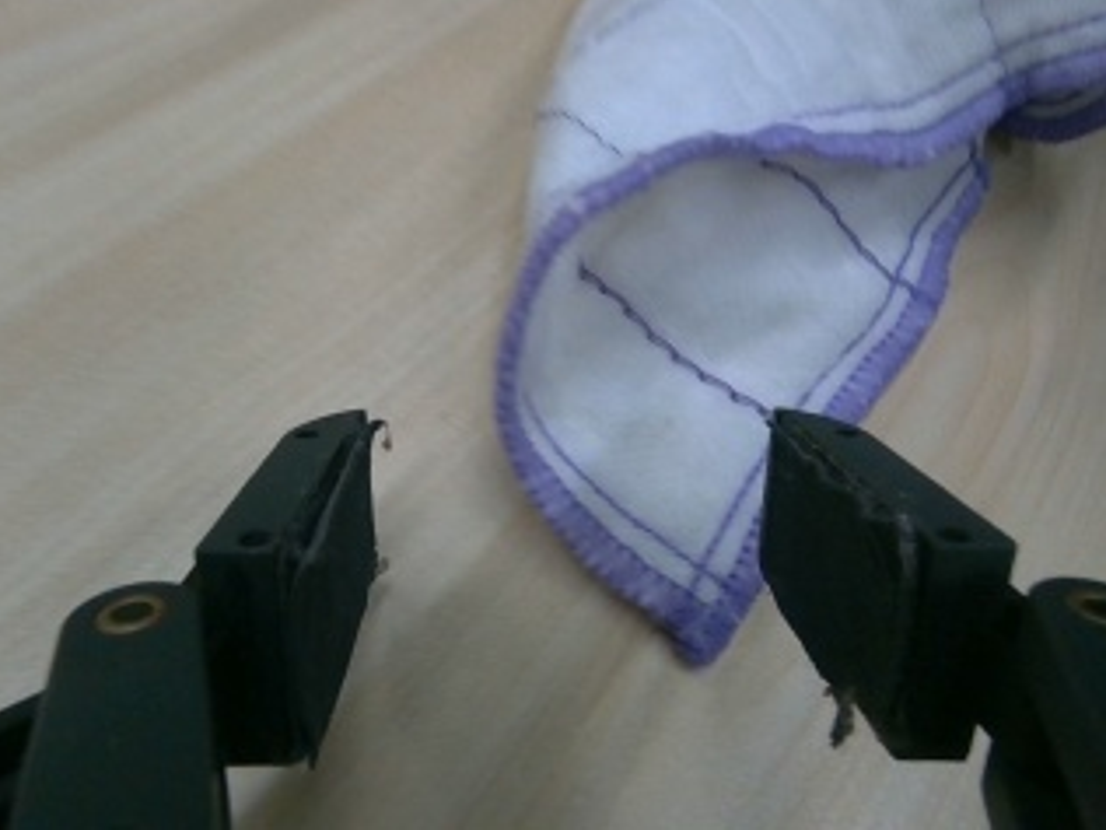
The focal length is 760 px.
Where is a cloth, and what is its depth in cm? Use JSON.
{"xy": [761, 176], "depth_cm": 13.7}
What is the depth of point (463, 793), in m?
0.096
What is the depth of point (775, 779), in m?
0.105
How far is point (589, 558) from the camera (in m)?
0.113
